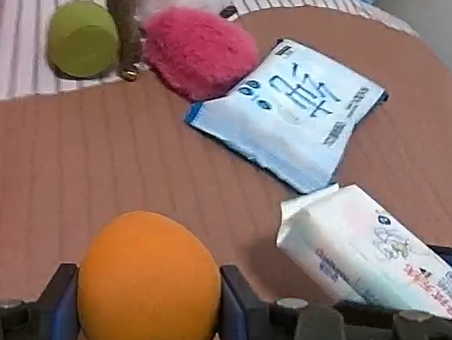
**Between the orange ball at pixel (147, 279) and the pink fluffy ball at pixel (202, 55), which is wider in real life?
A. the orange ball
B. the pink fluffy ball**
B

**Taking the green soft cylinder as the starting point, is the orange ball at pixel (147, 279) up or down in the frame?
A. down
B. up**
A

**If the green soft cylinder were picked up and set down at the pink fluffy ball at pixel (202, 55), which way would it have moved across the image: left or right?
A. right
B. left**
A

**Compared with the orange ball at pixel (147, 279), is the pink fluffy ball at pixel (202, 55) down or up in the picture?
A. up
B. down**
A

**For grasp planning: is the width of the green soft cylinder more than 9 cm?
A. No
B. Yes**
A

